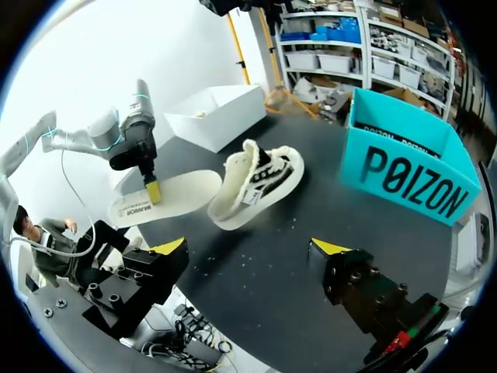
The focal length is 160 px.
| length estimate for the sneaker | 24 cm |
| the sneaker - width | 14 cm |
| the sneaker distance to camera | 32 cm |
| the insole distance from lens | 29 cm |
